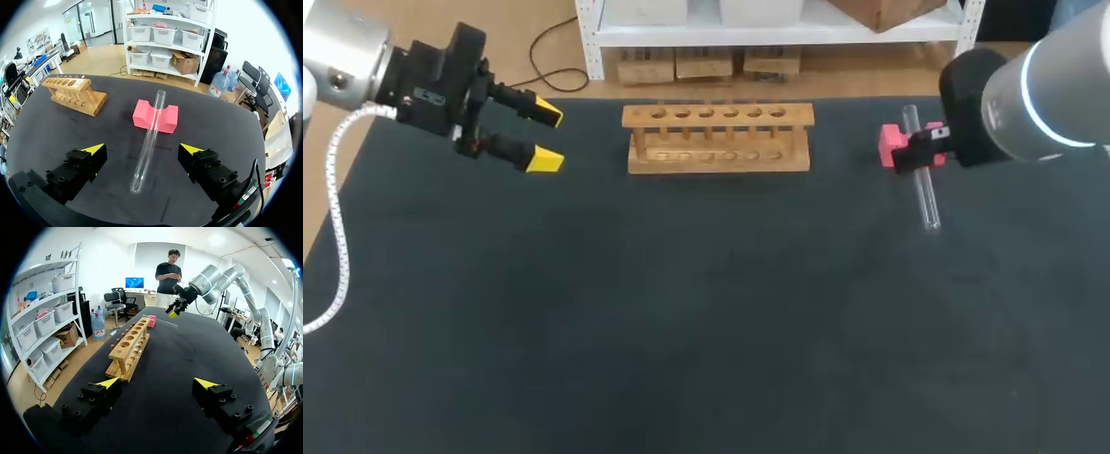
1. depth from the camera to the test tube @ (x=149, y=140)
0.188 m
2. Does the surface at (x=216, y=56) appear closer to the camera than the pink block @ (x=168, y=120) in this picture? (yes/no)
No
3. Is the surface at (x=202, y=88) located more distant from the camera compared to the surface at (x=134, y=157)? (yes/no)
Yes
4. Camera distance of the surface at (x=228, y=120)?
0.212 m
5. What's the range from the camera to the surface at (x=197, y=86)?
1.439 m
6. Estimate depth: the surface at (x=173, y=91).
0.270 m
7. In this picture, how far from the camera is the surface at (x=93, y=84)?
0.293 m
